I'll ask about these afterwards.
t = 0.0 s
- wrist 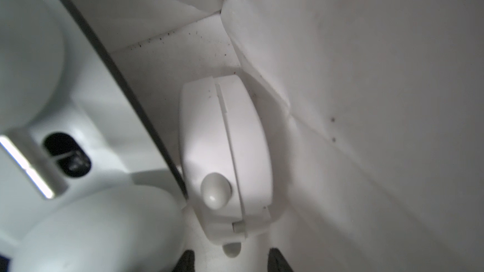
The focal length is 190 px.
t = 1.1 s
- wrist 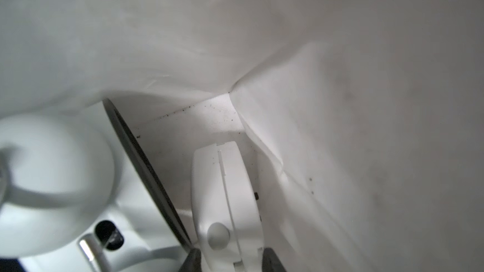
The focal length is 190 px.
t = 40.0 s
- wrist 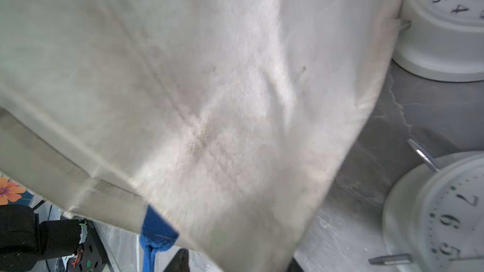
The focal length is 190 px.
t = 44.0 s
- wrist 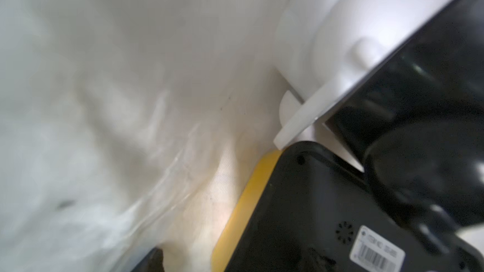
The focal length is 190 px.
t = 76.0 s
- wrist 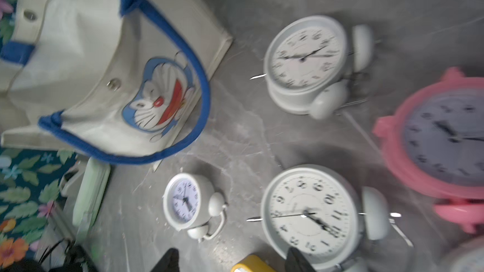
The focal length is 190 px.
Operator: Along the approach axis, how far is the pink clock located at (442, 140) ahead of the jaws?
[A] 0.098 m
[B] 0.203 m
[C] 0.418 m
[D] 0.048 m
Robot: [A]
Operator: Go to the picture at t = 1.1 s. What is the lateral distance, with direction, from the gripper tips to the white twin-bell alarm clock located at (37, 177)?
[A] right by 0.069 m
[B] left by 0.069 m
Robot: [B]
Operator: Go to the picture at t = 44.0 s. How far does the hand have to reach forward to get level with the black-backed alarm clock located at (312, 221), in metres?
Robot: 0.012 m.
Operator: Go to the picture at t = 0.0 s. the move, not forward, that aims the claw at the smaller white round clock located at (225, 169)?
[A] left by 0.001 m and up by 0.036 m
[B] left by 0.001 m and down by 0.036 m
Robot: [A]
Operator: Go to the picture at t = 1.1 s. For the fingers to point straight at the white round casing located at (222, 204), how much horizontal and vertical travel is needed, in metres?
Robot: Left by 0.003 m and up by 0.008 m.
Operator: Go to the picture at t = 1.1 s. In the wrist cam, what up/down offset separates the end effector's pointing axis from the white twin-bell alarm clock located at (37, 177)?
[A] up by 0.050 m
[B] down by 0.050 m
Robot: [A]
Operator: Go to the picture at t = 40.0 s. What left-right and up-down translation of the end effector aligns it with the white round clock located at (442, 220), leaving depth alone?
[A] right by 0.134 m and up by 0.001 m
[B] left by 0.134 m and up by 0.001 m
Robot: [A]
